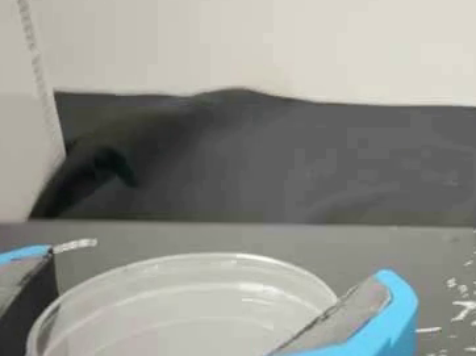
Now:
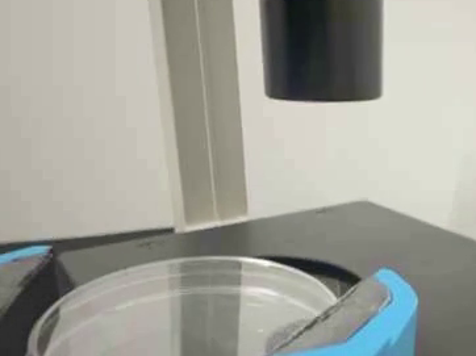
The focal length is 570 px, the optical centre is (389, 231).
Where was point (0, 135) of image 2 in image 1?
[344, 10]
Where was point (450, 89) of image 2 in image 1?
out of view
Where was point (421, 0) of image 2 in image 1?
out of view
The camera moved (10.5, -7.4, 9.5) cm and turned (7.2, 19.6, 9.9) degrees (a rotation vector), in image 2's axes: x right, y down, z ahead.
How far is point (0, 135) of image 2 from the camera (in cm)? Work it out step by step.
Match in image 1: (344, 10)
Lens distortion: too large to triangulate
Depth by eye ~ 86.6 cm
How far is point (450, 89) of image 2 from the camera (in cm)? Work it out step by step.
Match in image 1: out of view, so can't triangulate
Depth by eye ~ 46.2 cm
